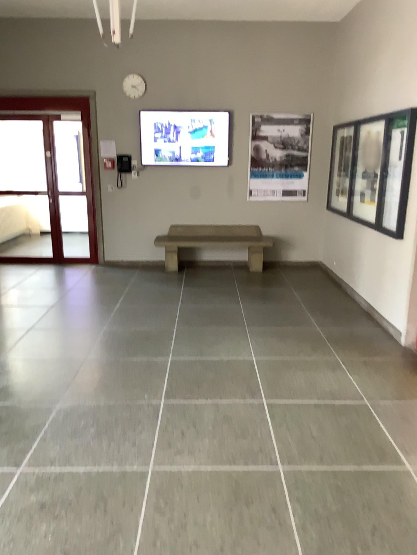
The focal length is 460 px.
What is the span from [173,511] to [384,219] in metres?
3.48

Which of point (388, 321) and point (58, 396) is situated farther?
point (388, 321)

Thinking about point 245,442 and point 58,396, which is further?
point 58,396

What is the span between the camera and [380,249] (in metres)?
4.66

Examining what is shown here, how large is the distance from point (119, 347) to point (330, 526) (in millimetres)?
2338

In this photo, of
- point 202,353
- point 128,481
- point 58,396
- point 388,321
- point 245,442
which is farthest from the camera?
point 388,321

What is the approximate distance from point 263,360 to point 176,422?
1103 millimetres

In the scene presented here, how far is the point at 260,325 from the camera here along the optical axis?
175 inches

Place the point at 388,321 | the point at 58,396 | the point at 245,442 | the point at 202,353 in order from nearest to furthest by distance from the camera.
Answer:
the point at 245,442 → the point at 58,396 → the point at 202,353 → the point at 388,321

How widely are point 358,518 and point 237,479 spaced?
0.60m

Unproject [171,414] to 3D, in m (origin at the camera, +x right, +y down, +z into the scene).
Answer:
(-0.23, 0.91, 2.93)

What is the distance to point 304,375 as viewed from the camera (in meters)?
3.45

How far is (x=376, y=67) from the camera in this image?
461 cm

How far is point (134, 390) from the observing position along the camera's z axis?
10.6 feet

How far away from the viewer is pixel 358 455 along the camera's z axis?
8.32 feet

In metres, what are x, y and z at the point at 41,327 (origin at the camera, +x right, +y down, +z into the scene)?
(-1.58, 0.53, 4.36)

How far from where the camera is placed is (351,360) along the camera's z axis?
3713 mm

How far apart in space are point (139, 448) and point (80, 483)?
377 millimetres

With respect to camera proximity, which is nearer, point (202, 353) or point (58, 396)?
point (58, 396)

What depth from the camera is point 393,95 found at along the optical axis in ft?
14.0

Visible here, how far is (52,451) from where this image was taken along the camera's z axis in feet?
8.43

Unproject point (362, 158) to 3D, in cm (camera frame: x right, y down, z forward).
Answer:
(167, -122, 496)

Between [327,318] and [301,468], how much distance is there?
93.5 inches
